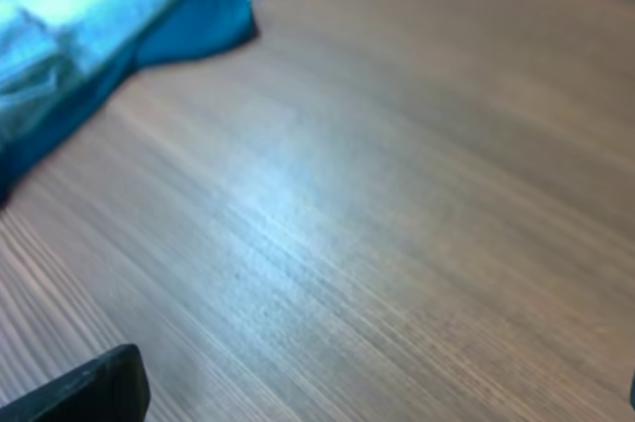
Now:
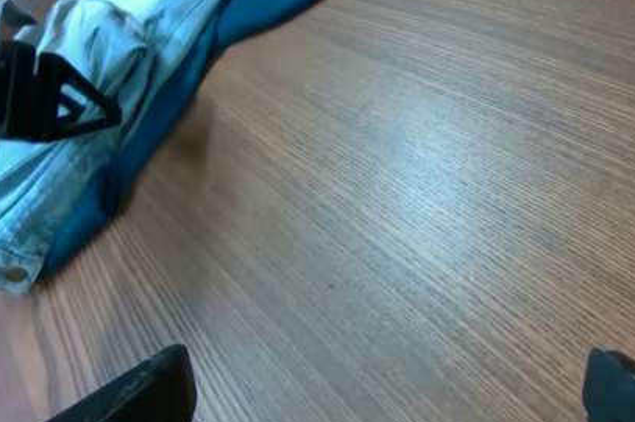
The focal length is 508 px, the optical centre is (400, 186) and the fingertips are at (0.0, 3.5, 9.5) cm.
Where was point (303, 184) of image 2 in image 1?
[213, 194]
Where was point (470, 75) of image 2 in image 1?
[362, 129]
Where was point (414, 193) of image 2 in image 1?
[312, 210]
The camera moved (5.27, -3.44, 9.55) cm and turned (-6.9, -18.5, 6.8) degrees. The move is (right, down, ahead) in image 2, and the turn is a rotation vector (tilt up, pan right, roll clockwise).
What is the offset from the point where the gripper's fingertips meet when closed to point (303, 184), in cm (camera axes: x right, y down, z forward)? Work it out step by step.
In image 1: (213, 194)
Lens distortion: small
With the camera's turn undone = (213, 194) rotated by (6.9, 18.5, -6.8) degrees = (383, 145)
Parallax in x = 383 - 303 = 80 px
Pixels from centre = 383 - 400 = -17 px
Depth = (focal length * move right - pixels from centre * move ahead) / parallax = (508 * 5.27 - (-17) * 9.55) / 80 = (2677.16 - (-162.35)) / 80 = 2839.51 / 80 = 35.5 cm
Right of the camera = (x - centre x) * depth / focal length = (303 - 400) * 35.5 / 508 = -6.8 cm
Down from the camera = (y - centre y) * depth / focal length = (184 - 186) * 35.5 / 508 = -0.1 cm
From the fingertips = (right, down, depth) - fingertips = (-6.8, -0.1, 35.5) - (0.0, 3.5, 9.5) = (-6.8, -3.6, 26.0) cm
Would the fingertips close on that exact spot? no
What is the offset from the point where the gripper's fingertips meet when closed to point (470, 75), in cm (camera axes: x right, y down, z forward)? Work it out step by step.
In image 1: (362, 129)
Lens distortion: small
With the camera's turn undone = (362, 129) rotated by (6.9, 18.5, -6.8) degrees = (519, 58)
Parallax in x = 519 - 470 = 49 px
Pixels from centre = 519 - 400 = 119 px
Depth = (focal length * move right - pixels from centre * move ahead) / parallax = (508 * 5.27 - 119 * 9.55) / 49 = (2677.16 - 1136.45) / 49 = 1540.71 / 49 = 31.4 cm
Right of the camera = (x - centre x) * depth / focal length = (470 - 400) * 31.4 / 508 = 4.3 cm
Down from the camera = (y - centre y) * depth / focal length = (75 - 186) * 31.4 / 508 = -6.9 cm
From the fingertips = (right, down, depth) - fingertips = (4.3, -6.9, 31.4) - (0.0, 3.5, 9.5) = (4.3, -10.4, 21.9) cm
Would the fingertips close on that exact spot? no
